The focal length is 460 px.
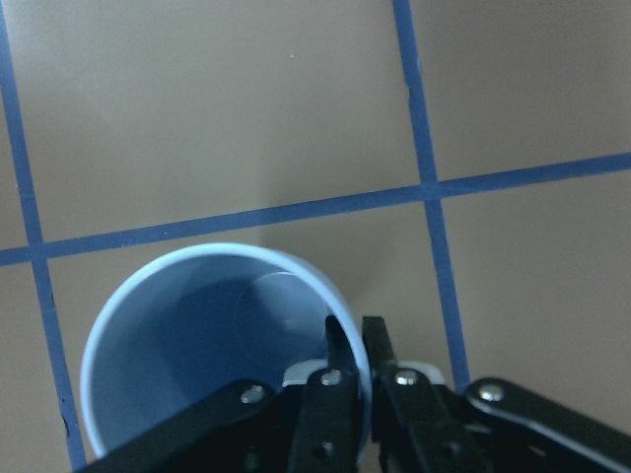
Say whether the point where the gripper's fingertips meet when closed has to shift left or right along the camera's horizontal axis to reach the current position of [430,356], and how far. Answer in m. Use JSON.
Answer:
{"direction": "right", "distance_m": 0.053}

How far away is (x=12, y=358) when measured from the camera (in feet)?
0.940

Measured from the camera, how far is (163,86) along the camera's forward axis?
0.273 m

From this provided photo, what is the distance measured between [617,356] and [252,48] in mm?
282

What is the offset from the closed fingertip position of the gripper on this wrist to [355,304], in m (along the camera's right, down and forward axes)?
(0.008, 0.003, 0.117)

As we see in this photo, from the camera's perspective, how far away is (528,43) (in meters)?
0.265

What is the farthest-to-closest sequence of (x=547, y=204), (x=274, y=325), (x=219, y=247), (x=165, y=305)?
(x=547, y=204)
(x=274, y=325)
(x=165, y=305)
(x=219, y=247)

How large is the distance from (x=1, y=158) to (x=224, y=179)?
0.138 metres

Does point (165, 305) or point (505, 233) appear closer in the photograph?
point (165, 305)

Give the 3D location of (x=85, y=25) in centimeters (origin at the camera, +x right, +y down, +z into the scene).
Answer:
(-14.1, -12.5, 27.3)

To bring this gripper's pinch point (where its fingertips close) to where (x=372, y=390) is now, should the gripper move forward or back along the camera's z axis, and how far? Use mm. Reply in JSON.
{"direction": "back", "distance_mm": 33}

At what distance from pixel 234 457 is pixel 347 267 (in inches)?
7.00

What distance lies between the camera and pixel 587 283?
10.66 inches

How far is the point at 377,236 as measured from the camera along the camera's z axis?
274mm

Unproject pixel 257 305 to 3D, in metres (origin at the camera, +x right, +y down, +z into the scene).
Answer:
(-0.034, 0.036, 0.237)

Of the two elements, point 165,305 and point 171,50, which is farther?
point 171,50

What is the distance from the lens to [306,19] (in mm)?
268

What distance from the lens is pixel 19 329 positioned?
0.285 meters

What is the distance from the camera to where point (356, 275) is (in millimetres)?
275

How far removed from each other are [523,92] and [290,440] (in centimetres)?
25.0

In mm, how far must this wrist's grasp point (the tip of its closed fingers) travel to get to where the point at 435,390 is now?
53

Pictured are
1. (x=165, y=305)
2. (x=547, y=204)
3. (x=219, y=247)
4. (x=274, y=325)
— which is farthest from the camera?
(x=547, y=204)

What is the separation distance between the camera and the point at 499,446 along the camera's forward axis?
0.103 metres

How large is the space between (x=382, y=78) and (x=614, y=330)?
0.202m

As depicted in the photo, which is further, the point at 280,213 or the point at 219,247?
the point at 280,213

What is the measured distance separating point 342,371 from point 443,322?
0.552 ft

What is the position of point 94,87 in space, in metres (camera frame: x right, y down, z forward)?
(-0.137, -0.088, 0.275)
